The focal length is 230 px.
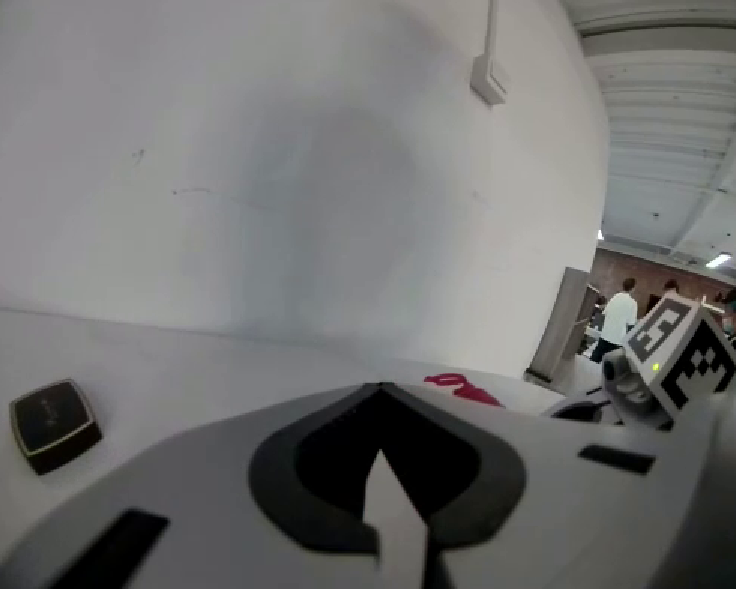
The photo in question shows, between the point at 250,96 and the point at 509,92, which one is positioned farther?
the point at 509,92

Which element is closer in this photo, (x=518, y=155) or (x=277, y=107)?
(x=277, y=107)

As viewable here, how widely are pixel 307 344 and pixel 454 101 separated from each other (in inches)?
20.37

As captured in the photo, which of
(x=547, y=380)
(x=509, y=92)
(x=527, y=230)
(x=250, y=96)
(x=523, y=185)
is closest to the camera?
(x=250, y=96)

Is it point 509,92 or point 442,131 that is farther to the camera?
point 509,92

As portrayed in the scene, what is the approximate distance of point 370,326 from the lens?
0.40m

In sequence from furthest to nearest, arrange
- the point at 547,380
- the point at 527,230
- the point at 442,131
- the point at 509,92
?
the point at 547,380 → the point at 527,230 → the point at 509,92 → the point at 442,131

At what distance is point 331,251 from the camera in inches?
12.73

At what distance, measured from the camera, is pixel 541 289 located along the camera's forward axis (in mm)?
789

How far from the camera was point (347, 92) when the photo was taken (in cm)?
24.8

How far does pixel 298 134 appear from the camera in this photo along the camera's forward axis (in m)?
0.24

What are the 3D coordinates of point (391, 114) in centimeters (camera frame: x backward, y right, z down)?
(-28.9, 3.5, -27.7)

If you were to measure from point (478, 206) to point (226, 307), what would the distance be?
510 millimetres

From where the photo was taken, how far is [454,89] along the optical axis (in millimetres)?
318

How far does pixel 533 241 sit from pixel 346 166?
0.67m

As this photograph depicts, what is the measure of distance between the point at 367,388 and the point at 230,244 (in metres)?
0.25

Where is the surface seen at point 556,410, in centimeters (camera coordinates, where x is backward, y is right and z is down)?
(-16.6, 17.7, 11.5)

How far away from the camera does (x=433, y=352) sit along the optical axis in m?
0.53

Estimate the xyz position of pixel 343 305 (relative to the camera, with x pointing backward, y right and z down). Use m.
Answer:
(-0.363, -0.040, 0.018)

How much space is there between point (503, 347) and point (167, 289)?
3.079ft

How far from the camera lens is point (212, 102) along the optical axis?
18.3 centimetres

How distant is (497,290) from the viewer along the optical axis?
59.3 cm

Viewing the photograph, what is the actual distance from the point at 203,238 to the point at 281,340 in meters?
0.18
